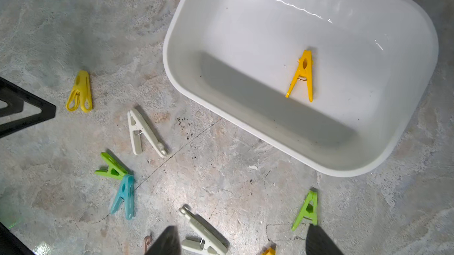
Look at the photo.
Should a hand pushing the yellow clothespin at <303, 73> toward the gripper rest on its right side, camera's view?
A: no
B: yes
B
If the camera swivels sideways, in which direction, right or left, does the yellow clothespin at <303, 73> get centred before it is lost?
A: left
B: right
B
